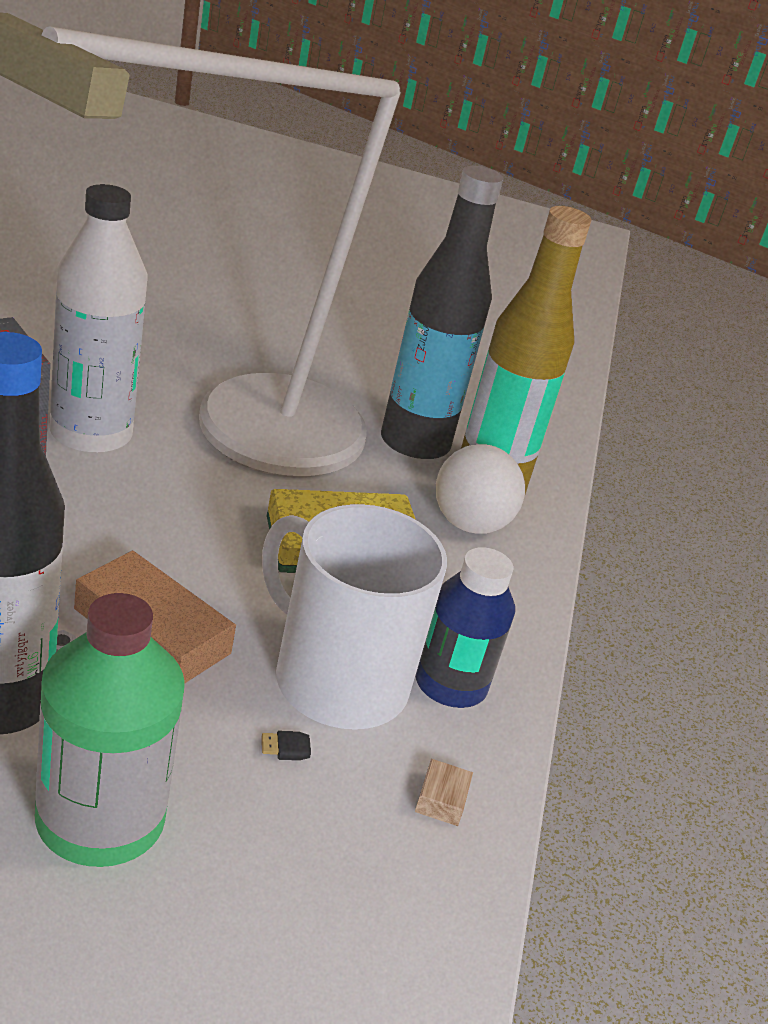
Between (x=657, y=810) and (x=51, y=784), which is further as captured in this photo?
(x=657, y=810)

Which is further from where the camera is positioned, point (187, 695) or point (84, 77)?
point (187, 695)

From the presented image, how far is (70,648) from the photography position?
602 mm

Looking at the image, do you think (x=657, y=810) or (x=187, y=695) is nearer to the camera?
(x=187, y=695)

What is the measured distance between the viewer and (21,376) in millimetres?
585

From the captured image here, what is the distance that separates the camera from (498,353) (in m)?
0.921

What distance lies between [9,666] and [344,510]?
0.214 m

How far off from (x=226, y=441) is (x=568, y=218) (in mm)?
302

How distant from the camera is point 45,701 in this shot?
1.957ft

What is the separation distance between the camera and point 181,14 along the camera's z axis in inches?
91.15

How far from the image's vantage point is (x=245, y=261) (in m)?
1.243

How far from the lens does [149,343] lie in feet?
3.535

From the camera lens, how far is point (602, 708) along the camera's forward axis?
1.949 metres

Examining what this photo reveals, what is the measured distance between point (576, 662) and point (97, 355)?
1.301m

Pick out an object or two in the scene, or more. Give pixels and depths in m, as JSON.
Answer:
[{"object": "ball", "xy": [480, 489], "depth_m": 0.902}, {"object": "bottle", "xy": [468, 631], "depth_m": 0.753}]

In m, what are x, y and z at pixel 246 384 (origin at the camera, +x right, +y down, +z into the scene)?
(-0.112, -0.104, 1.020)

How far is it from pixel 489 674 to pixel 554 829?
1020 mm

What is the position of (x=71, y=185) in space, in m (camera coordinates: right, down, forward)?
(-0.326, -0.341, 1.306)
